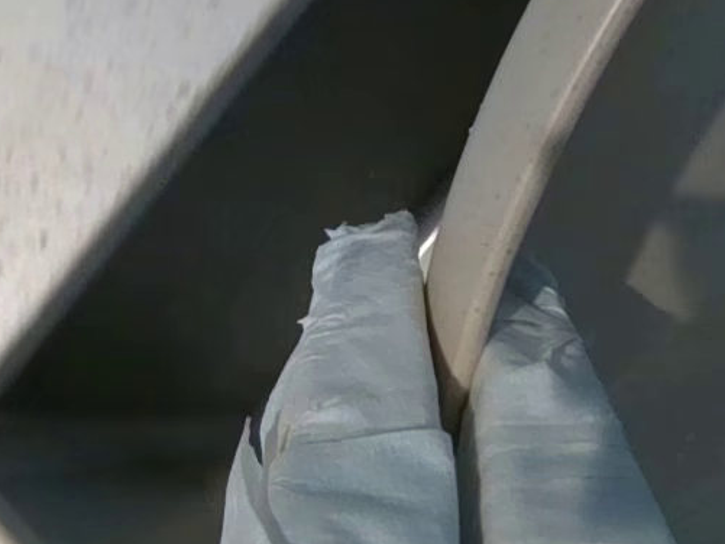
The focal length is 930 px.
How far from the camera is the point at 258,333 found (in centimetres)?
43.2

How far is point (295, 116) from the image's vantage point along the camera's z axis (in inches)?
13.11

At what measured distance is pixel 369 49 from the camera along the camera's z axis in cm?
33.8

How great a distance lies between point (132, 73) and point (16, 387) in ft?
0.38

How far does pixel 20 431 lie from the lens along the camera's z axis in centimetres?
33.2

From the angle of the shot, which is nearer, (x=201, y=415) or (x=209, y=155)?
(x=209, y=155)

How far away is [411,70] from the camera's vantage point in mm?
371

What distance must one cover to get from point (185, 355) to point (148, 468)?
52mm

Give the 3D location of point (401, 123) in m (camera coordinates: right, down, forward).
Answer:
(0.016, -0.062, 0.395)

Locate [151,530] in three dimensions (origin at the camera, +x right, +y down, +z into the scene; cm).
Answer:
(-8.3, 10.1, 35.9)

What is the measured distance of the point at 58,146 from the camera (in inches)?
11.87

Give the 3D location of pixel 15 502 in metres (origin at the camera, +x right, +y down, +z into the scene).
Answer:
(-0.118, 0.078, 0.309)

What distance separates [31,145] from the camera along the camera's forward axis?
0.999ft

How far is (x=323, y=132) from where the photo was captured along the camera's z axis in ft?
1.17

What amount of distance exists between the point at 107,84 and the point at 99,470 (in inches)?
6.17

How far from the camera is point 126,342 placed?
0.35m

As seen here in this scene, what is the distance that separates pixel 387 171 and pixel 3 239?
17.4 centimetres

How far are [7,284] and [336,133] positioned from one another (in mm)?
134

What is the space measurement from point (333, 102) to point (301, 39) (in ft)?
0.14
